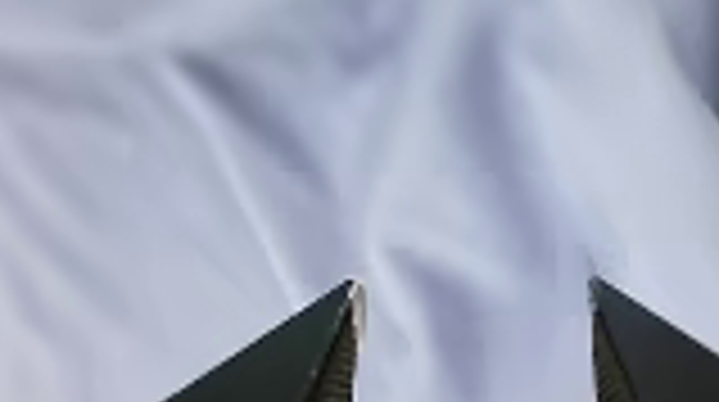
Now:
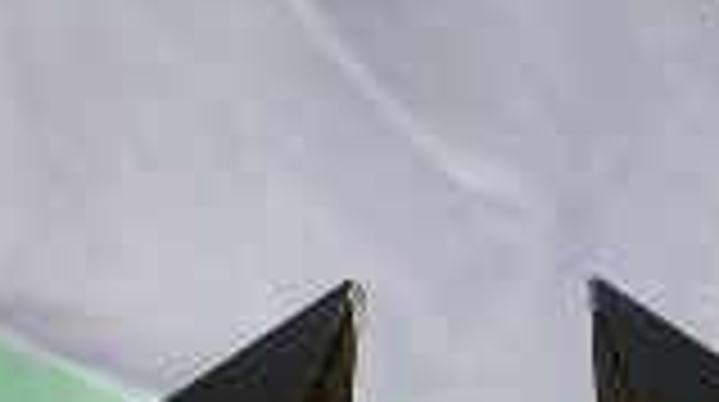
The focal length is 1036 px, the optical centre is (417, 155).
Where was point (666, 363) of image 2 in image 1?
on the gripper
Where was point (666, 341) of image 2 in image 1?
on the gripper
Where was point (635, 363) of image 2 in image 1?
on the gripper
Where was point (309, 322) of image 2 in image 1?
on the gripper
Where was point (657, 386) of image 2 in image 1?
on the gripper
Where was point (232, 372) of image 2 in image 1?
on the gripper
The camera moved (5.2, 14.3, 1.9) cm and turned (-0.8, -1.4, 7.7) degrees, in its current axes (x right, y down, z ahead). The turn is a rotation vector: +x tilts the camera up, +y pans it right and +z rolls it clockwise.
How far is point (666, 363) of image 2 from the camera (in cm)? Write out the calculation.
Match in image 1: it moves with the camera, so can't triangulate
Depth by eye ≈ 13.3 cm
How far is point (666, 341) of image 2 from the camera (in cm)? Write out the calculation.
Match in image 1: it moves with the camera, so can't triangulate
Depth by eye ≈ 14.1 cm
